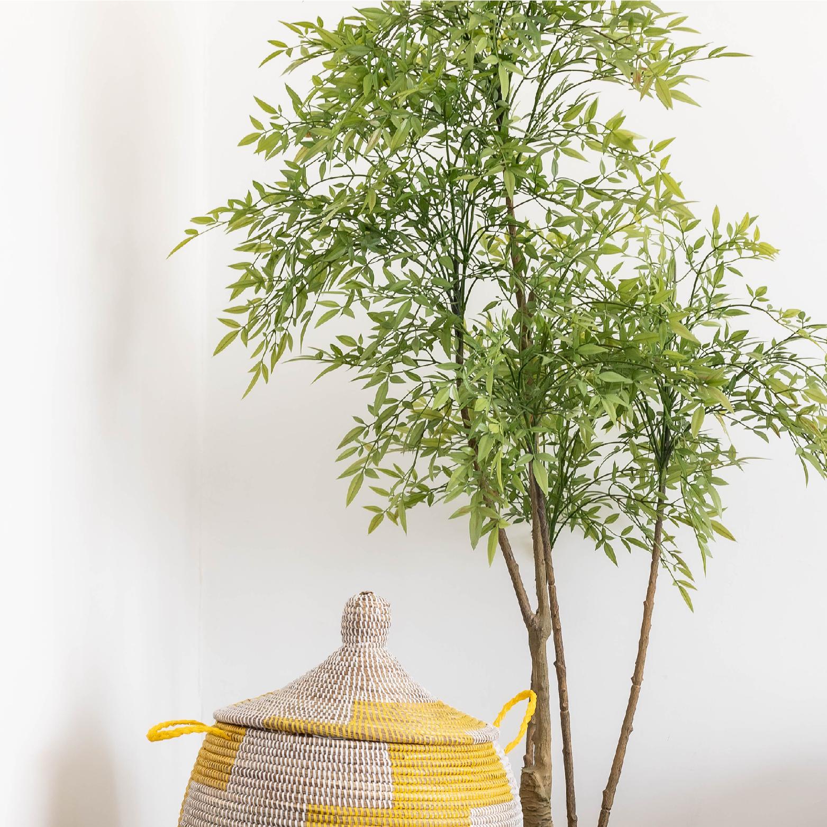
Checking: how far is the basket lid knob at column 365, row 619 from my camera right now? (in meters) Answer in JSON.
Answer: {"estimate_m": 1.78}
Check if the surface at column 291, row 416 is closer to camera than the yellow rope handle at column 182, row 730. Answer in JSON.
Answer: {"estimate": false}
Distance of the basket lid at column 359, row 693 from the lens? (in meters) Answer in JSON.
Answer: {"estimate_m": 1.71}
How far apart are the basket lid at column 359, row 693 and the basket lid knob at column 365, row 619 in real space, point to point? (in meters) Answer in JSON.
Answer: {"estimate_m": 0.11}
distance from camera to the surface at column 47, row 31? (in meters) Answer in JSON.
Answer: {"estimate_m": 1.83}
